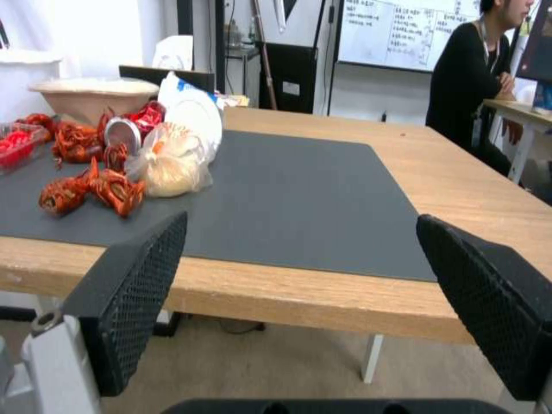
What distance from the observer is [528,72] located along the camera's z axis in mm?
1084

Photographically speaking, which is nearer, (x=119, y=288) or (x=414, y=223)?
(x=119, y=288)

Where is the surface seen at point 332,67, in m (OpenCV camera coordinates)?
(0.488, -0.918, 2.465)

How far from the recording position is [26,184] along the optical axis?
36.0cm

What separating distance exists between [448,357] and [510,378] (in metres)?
1.336

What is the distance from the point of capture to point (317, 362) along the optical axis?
43.63 inches

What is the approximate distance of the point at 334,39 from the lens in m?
2.570

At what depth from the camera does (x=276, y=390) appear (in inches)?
39.75

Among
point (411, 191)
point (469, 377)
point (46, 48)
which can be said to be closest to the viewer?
point (411, 191)

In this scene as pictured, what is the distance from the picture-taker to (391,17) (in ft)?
7.691

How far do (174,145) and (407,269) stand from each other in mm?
275

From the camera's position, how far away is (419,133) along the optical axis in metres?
0.728

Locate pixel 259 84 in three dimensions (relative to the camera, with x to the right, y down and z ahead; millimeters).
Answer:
(-174, -900, 2763)

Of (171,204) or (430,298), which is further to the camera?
(171,204)

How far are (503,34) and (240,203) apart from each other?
1.802 meters

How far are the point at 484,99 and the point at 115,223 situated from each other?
168.6 cm

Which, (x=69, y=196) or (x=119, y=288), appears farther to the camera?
(x=69, y=196)

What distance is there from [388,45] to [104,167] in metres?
2.547

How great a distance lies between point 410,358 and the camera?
3.748ft

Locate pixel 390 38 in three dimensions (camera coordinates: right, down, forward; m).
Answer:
(0.976, -1.086, 2.398)

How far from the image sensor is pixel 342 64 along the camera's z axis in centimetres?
273.1

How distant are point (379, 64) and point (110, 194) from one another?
8.494ft

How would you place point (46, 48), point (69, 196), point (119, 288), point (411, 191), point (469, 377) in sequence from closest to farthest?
point (119, 288) → point (69, 196) → point (411, 191) → point (46, 48) → point (469, 377)
